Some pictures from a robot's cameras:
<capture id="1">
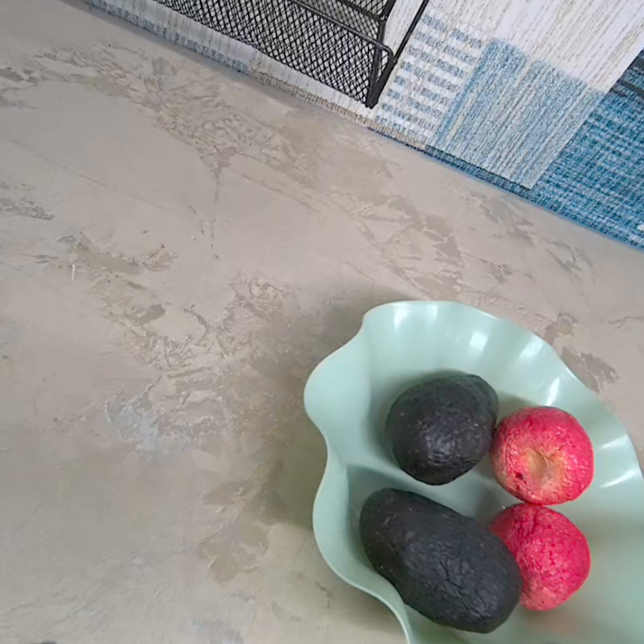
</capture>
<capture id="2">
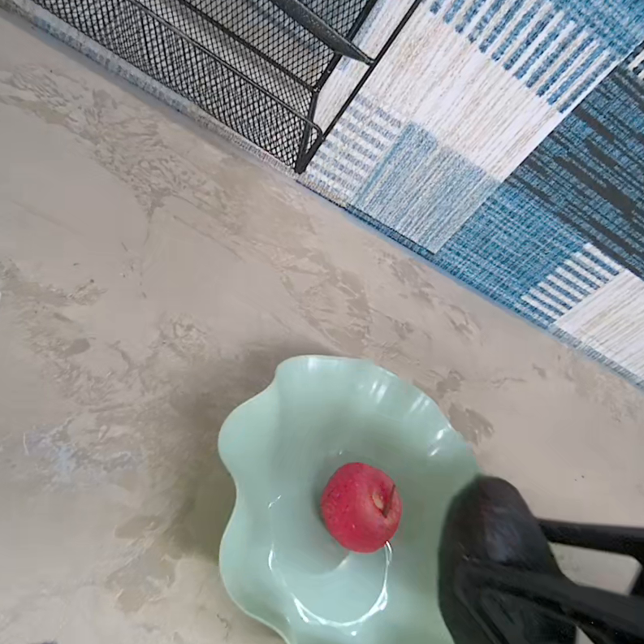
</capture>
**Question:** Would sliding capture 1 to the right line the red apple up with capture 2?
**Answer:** no

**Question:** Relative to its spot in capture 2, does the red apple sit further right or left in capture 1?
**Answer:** right

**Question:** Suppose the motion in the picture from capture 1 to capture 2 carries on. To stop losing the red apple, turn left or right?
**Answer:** left

